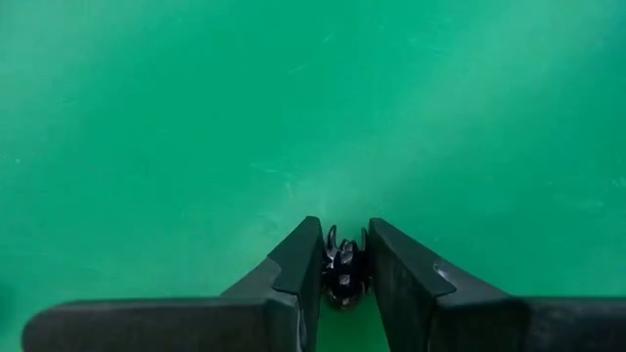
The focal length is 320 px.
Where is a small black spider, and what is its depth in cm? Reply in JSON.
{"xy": [346, 277], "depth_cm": 10.1}
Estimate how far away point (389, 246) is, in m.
0.084
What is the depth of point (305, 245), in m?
0.082
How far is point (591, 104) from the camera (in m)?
0.104
